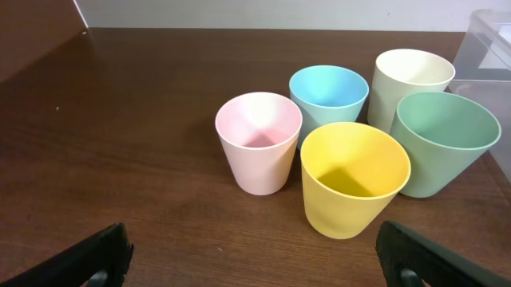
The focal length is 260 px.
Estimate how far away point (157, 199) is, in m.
0.273
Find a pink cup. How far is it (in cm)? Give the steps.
Pixel: (258, 122)
Endpoints: (248, 93), (281, 185)
Size in the image = sqrt((281 - 248)**2 + (185 - 93)**2) = 98 px
Real size ~ 9.7 cm
Depth = focal length * real size / size in the image = 260 * 9.7 / 98 = 25.7 cm
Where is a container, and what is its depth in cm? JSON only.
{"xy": [481, 80], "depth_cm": 35.2}
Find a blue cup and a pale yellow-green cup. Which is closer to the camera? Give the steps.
Blue cup: at (329, 88), depth ~ 29.3 cm
Pale yellow-green cup: at (355, 160), depth ~ 23.2 cm
Compare the depths: 23.2 < 29.3
Closer: pale yellow-green cup
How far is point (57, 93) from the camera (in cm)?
43.9
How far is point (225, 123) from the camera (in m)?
0.240
